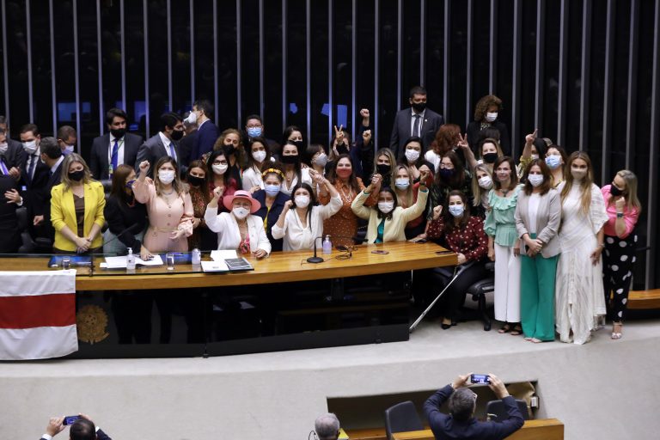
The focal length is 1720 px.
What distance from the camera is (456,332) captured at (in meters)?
14.3

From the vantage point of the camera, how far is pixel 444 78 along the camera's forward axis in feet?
59.2

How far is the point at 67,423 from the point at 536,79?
935 centimetres

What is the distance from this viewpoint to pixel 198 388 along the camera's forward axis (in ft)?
40.5

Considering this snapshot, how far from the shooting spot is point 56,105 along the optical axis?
1784 centimetres

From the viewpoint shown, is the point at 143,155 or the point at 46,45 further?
the point at 46,45

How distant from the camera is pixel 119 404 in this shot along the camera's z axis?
39.8 ft

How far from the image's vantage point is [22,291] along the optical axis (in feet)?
40.2

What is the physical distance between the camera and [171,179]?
1324 cm

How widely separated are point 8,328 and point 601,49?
711cm

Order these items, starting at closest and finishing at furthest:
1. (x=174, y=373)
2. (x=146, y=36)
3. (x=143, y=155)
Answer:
(x=174, y=373)
(x=143, y=155)
(x=146, y=36)

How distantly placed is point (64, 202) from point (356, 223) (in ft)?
8.60

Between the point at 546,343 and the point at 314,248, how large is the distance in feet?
6.61

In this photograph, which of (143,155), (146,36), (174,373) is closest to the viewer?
(174,373)

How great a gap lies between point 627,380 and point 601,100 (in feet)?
12.7

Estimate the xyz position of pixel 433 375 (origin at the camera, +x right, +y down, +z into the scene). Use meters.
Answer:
(0.79, 1.18, 13.10)

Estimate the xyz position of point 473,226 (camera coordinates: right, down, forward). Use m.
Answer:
(1.18, 0.05, 14.25)

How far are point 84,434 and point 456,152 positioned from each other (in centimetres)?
731

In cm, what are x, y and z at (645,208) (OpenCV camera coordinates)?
(297, -11, 1624)

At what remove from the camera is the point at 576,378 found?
44.6 ft

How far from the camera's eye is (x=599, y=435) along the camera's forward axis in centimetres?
1346

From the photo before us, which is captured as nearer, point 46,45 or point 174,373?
point 174,373

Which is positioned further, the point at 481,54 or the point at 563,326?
the point at 481,54
